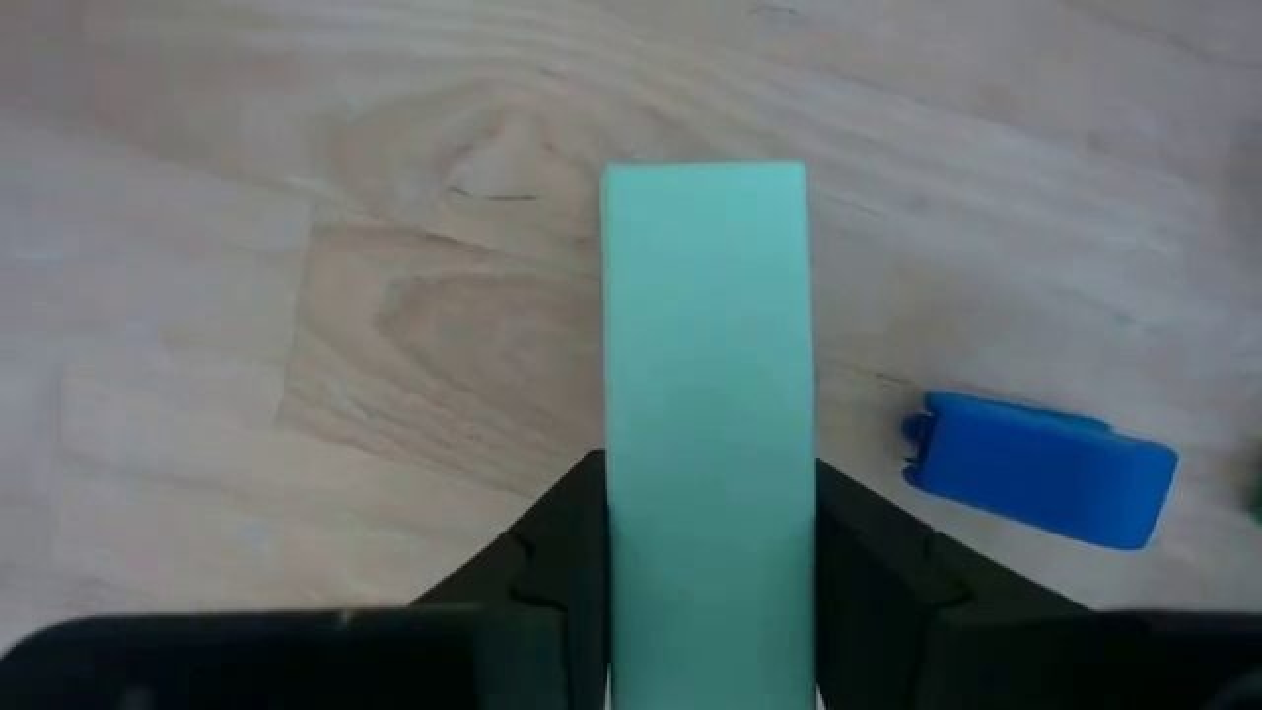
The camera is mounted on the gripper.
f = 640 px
Measured across, the blue staple remover at (1044, 468) comes to 20 mm.
The camera sees the mint stapler at (708, 375) at a depth of 92 mm.
Relative to the camera, the blue staple remover at (1044, 468) sits at a depth of 111 mm.
